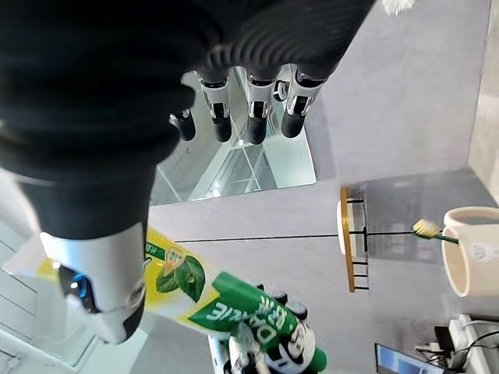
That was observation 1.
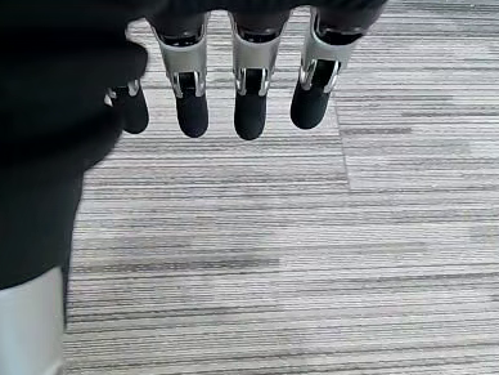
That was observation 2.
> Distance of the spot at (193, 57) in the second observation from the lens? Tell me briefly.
The camera is 14.8 centimeters from the spot at (193, 57) in the second observation.
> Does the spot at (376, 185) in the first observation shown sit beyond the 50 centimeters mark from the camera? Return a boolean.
true
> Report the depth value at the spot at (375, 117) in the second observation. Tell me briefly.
Maybe 75.6 centimeters.
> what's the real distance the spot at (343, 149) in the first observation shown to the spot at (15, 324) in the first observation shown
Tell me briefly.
My estimate is 184.9 centimeters.
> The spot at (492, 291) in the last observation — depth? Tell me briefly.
About 65.3 centimeters from the camera.
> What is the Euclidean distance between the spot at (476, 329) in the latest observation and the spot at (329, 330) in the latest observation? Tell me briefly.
I'd say 22.3 centimeters.
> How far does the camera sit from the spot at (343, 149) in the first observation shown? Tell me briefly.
I'd estimate 58.3 centimeters.
